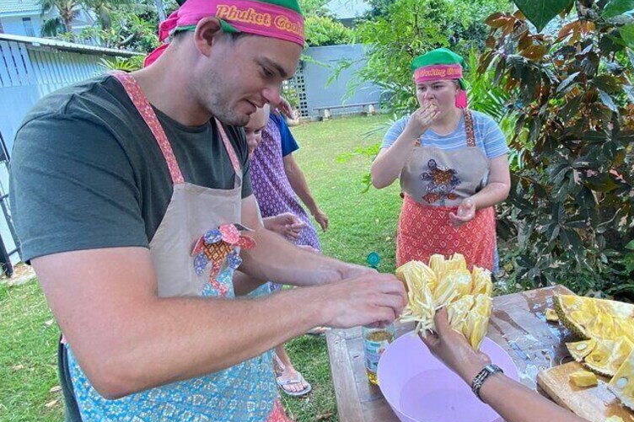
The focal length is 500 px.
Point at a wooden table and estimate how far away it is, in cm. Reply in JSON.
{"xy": [504, 331], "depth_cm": 113.8}
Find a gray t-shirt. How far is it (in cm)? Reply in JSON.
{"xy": [104, 169], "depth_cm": 72.1}
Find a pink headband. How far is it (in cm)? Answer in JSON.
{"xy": [233, 17], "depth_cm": 85.1}
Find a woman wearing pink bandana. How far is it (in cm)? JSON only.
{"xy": [445, 169], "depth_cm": 169.4}
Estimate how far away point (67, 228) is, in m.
0.665
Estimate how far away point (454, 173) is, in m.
1.693
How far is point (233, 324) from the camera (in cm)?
71.5
